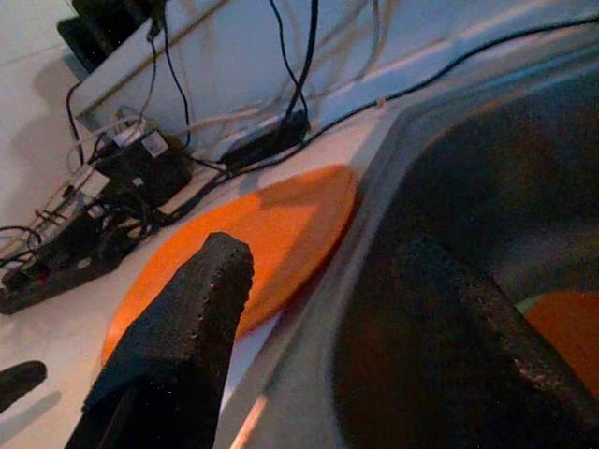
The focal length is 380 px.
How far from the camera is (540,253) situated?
1.108ft

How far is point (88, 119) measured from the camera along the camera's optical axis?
743 millimetres

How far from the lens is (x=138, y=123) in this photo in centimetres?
63.9

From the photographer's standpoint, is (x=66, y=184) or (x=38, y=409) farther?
(x=66, y=184)

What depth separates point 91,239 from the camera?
49.8 cm

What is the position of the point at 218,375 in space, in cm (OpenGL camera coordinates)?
(-1.6, -3.1, -7.2)

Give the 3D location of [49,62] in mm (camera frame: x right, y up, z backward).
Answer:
(-493, 304, -723)

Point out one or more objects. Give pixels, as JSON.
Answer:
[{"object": "plate", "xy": [252, 244]}]

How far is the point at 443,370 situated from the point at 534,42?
0.409 metres

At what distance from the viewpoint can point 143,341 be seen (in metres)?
0.062

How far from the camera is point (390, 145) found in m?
0.353

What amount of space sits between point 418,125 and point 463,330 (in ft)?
1.050

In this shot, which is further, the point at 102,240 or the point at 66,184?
the point at 66,184

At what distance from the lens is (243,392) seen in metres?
0.184

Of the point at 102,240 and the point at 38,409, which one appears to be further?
the point at 102,240

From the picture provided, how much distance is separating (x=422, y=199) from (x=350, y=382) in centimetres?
17.4

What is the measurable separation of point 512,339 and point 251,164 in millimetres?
490

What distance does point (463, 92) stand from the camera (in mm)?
364
